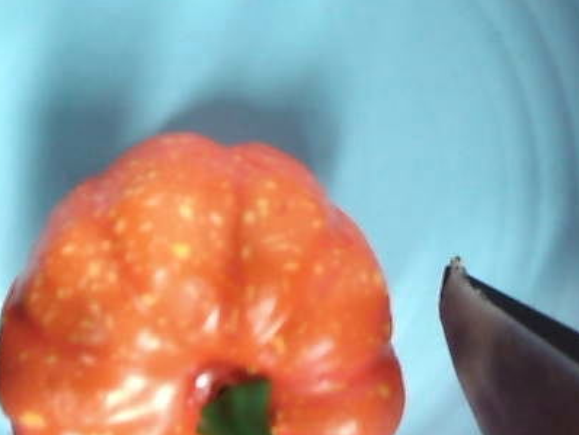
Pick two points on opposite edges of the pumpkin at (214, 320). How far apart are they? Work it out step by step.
Actual size ≈ 7.0 cm
Opposite edges: (3, 320), (392, 320)
Apparent size = 392 − 3 = 389 px
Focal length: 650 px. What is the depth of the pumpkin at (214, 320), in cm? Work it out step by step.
Depth = focal length × actual size / apparent size = 650 × 7.0 / 389 = 11.7 cm
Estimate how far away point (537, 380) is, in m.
0.10
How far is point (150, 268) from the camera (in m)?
0.11
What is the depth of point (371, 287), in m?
0.12
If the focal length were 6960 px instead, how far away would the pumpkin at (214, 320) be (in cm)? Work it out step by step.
Depth = focal length × actual size / apparent size = 6960 × 7.0 / 389 = 125.2 cm
